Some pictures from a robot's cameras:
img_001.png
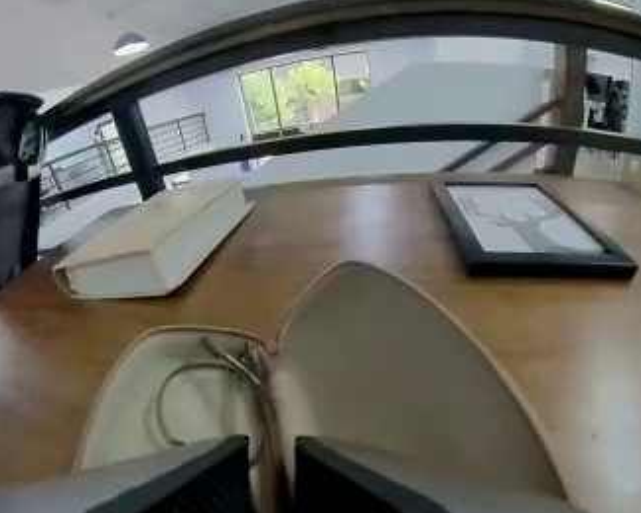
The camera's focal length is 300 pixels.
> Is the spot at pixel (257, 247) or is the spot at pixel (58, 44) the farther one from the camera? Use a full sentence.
In terms of distance to the camera, between the spot at pixel (257, 247) and the spot at pixel (58, 44) the larger belongs to the spot at pixel (58, 44).
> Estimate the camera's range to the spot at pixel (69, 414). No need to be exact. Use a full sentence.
As far as I can tell, the spot at pixel (69, 414) is 5 inches from the camera.
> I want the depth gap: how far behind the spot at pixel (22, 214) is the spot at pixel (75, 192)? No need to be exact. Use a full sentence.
Along the optical axis, the spot at pixel (75, 192) lies beyond the spot at pixel (22, 214) by 6 inches.
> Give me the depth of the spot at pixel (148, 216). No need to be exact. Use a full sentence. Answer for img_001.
Measured from the camera, the spot at pixel (148, 216) is 12 inches away.
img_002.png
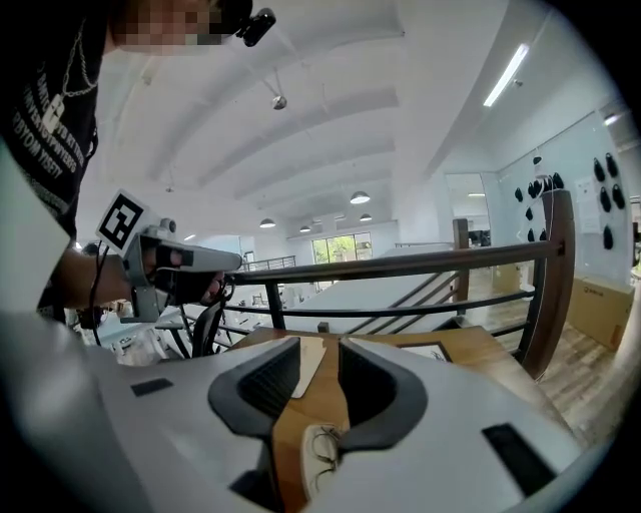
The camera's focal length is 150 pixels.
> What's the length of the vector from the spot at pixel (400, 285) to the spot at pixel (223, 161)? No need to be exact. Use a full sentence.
The distance of the spot at pixel (400, 285) from the spot at pixel (223, 161) is about 179 inches.
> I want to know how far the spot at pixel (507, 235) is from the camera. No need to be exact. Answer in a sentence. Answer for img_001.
The distance between the camera and the spot at pixel (507, 235) comes out to 10 inches.
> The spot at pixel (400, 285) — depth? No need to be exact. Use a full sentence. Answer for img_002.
The image puts the spot at pixel (400, 285) at a depth of 73 inches.
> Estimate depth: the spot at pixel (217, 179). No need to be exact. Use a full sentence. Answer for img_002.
The spot at pixel (217, 179) appears at a camera distance of 141 inches.
